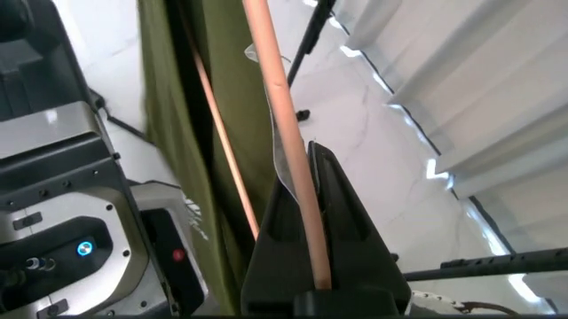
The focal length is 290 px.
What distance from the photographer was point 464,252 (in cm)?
125.2

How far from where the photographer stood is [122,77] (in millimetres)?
1152

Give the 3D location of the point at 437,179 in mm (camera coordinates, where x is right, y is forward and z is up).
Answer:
(755, 1381, -97)

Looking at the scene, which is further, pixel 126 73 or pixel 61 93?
pixel 126 73

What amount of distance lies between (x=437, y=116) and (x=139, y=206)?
1.337m

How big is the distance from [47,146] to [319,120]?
3.688 ft

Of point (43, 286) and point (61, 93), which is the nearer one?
point (43, 286)

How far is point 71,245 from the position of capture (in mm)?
336

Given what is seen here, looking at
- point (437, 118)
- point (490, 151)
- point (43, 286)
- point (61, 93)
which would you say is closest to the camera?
point (43, 286)

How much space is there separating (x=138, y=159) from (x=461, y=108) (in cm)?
136.6

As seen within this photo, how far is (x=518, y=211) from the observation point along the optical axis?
1210mm

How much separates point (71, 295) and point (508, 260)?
70.4 cm

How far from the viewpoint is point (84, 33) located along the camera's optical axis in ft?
3.889

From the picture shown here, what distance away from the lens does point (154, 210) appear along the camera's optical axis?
765 mm

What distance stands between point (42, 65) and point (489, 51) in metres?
1.351

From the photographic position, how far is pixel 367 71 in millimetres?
1570

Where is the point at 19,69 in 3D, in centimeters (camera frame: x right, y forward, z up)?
(-34.3, 37.1, 11.8)

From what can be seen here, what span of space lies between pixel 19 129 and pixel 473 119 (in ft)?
4.817

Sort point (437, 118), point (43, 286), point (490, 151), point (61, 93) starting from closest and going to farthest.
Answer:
1. point (43, 286)
2. point (61, 93)
3. point (490, 151)
4. point (437, 118)

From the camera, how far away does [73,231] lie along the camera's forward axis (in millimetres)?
337

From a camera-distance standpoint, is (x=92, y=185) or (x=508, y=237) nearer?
(x=92, y=185)

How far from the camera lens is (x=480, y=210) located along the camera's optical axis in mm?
1345

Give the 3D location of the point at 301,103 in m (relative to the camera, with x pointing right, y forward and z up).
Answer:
(0.095, 1.373, 0.269)
